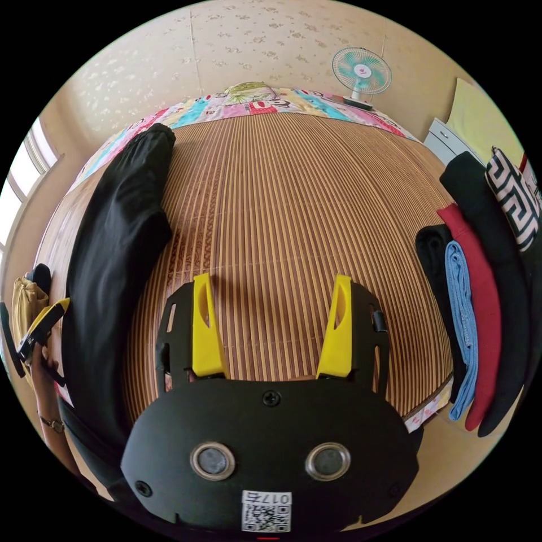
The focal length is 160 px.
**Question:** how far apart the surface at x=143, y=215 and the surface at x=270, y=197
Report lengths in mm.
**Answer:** roughly 198 millimetres

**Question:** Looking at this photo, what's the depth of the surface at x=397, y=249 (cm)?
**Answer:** 20.4 centimetres or so.

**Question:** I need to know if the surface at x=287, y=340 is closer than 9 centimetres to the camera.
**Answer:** no

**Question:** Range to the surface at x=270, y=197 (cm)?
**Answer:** 23.4 centimetres or so.

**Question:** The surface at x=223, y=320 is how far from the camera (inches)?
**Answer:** Estimated at 6.6 inches.

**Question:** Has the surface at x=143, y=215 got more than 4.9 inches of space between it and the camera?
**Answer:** yes

